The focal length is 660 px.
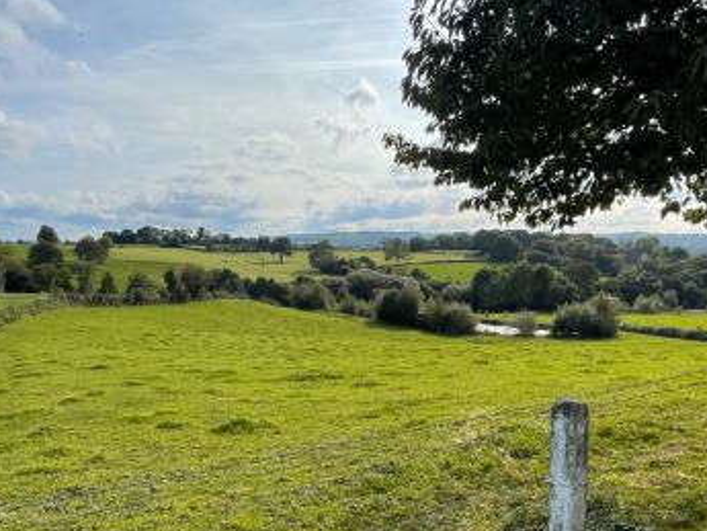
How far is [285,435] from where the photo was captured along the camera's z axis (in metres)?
13.8

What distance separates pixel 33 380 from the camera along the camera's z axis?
2476 centimetres

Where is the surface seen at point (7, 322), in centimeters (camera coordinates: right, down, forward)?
(-2786, 463, 4924)

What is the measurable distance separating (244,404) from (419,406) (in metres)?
5.08

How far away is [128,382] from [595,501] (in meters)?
20.0

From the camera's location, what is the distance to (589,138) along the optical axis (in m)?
9.12

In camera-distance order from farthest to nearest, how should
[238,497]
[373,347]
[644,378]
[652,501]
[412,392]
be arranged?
[373,347] > [644,378] > [412,392] > [238,497] > [652,501]

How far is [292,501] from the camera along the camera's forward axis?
8230mm

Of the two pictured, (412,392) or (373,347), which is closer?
(412,392)

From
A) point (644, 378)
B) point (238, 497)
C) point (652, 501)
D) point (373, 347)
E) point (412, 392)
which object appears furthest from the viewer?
point (373, 347)

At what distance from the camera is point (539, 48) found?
7.47m

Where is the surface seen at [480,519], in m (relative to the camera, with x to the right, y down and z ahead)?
(1.31, 2.72, 7.16)

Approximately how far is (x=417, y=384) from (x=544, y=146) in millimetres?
15539

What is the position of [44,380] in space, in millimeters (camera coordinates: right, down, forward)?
(-12452, 4629, 24748)

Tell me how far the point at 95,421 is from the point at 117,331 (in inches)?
1359

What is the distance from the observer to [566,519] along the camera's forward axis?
13.4 feet

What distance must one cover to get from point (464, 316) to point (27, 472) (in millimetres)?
59461

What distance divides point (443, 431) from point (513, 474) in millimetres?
3602

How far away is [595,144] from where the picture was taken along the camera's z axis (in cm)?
916

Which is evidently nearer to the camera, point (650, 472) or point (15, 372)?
point (650, 472)

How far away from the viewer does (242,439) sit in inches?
533

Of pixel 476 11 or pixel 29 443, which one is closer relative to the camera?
pixel 476 11

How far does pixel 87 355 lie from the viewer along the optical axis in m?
33.6
